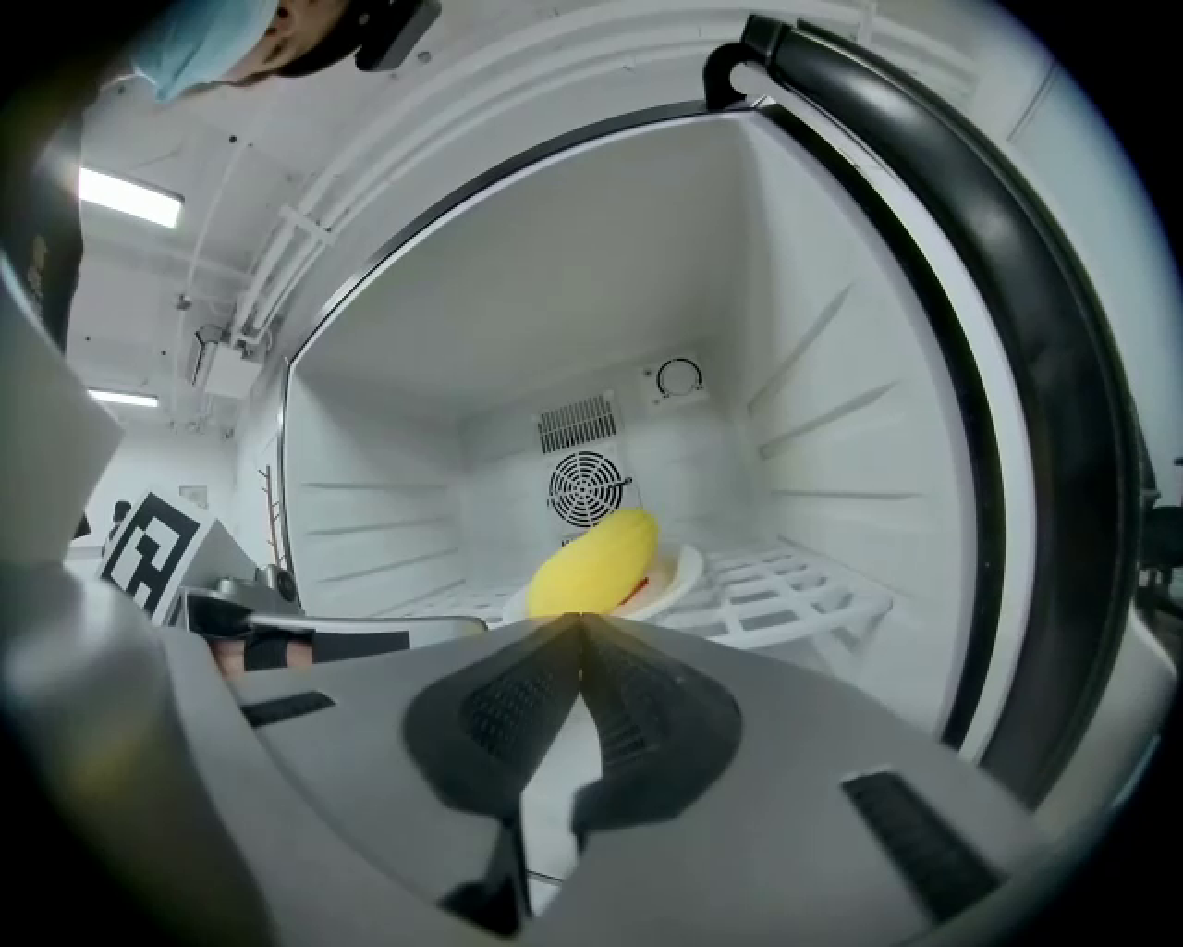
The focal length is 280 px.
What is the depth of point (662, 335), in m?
0.257
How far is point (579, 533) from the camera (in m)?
0.294
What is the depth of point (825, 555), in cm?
13.8
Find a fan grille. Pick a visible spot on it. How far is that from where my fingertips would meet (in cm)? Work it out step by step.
Where the fingertips would meet: pixel (568, 605), depth ≈ 10.7 cm
Fan grille: pixel (588, 485), depth ≈ 29.3 cm
Forward = object depth - fingertip depth = 29.3 - 10.7 = 18.6 cm
Right of the fingertips ≈ 1.0 cm
Down from the fingertips ≈ -4.1 cm
Straight-line distance = sqrt(forward^2 + right^2 + down^2) = sqrt(18.6^2 + 1.0^2 + (-4.1)^2) = 19.1 cm
